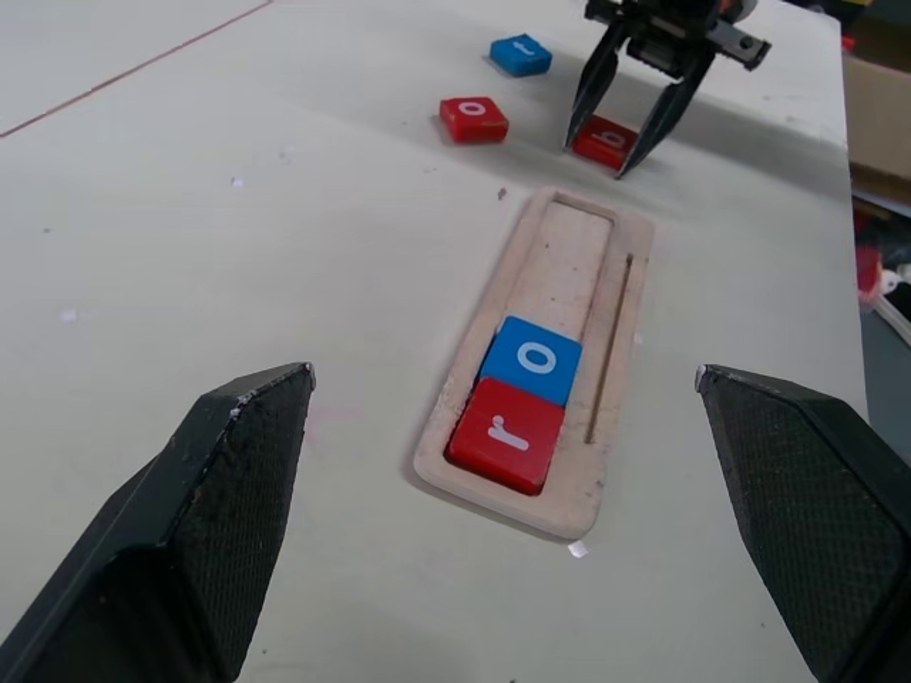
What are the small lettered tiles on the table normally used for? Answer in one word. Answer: Spelling
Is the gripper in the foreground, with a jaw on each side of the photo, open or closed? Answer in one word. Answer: Open
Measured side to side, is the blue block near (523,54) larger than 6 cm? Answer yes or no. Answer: No
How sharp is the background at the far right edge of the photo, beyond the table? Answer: Somewhat blurry and dim
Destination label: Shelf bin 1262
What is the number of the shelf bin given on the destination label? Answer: The shelf bin number is 1262.
